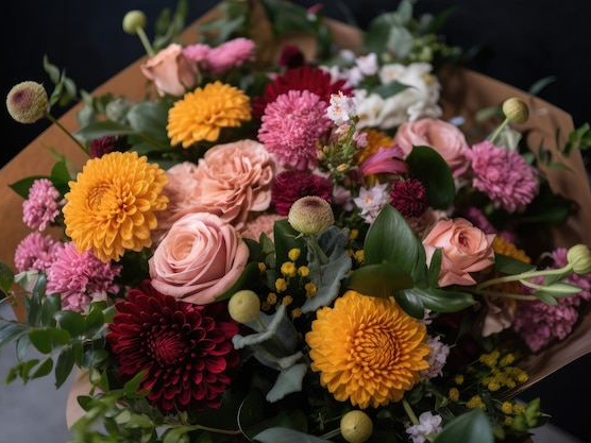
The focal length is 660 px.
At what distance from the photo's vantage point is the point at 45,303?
52 cm

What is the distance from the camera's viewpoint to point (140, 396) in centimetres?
49

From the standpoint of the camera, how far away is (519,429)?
50 cm

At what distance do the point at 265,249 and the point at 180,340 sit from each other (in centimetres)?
11

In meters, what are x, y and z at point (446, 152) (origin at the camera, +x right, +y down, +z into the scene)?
(0.16, -0.07, 0.69)

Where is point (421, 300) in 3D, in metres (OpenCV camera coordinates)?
(0.10, 0.06, 0.52)

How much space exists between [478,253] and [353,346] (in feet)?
0.45

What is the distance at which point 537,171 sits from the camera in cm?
76

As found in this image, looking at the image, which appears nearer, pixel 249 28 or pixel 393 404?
pixel 393 404

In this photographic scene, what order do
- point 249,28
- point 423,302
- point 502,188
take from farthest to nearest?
point 249,28 → point 502,188 → point 423,302

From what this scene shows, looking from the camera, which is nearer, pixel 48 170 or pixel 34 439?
pixel 48 170

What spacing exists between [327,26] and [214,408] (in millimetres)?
566

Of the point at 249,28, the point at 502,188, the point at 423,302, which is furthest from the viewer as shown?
the point at 249,28

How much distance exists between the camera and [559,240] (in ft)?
2.55

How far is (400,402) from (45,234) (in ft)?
1.34

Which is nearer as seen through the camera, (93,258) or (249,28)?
(93,258)

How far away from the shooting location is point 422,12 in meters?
0.93

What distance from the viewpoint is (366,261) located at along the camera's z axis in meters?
0.54

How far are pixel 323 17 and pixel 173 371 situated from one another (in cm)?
62

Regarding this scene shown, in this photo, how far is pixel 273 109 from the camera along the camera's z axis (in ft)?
2.06

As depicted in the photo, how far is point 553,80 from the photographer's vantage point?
32.8 inches

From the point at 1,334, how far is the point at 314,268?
0.25 m

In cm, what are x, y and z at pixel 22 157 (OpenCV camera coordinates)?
(-30, -7, 72)
